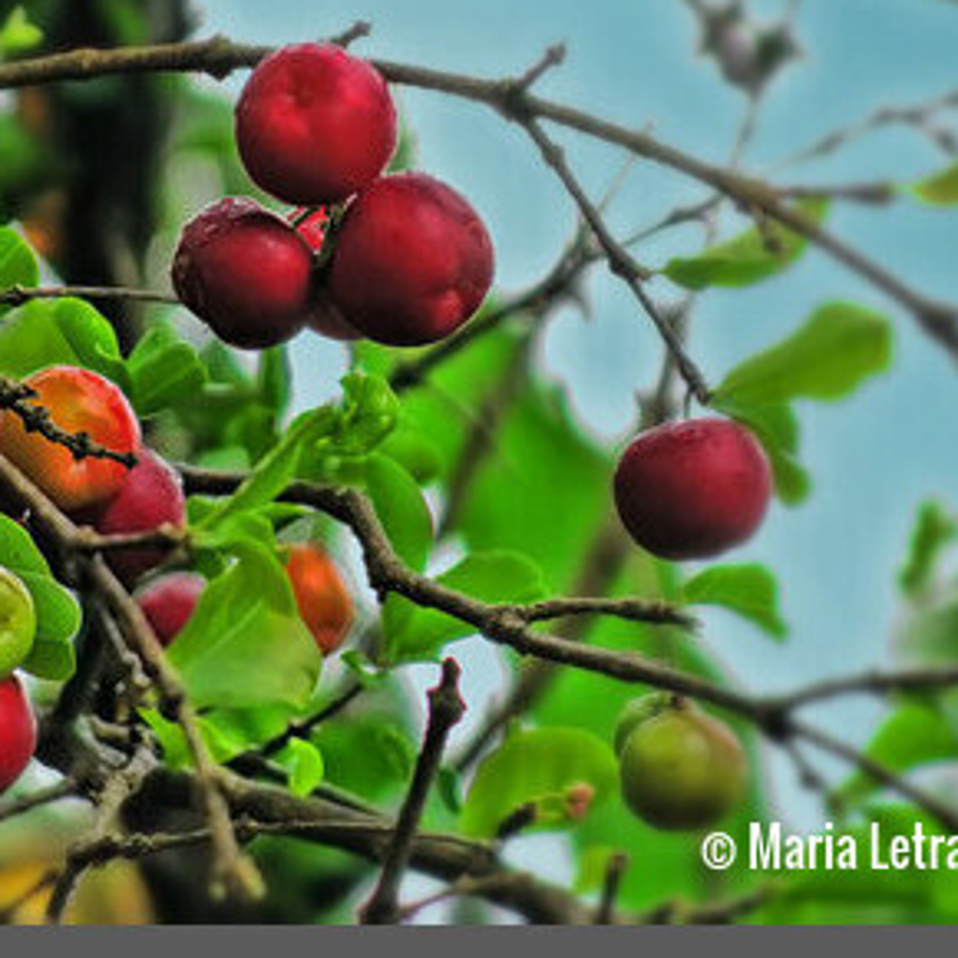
**Question:** I'm about to grab the red fruit near (407,262). How wide is it, in mm? A rough figure will do.
**Answer:** 22 mm

**Question:** How far is the red fruit near (407,262) from where the picture was taken, in mm? A rough figure will do.
**Answer:** 394 mm

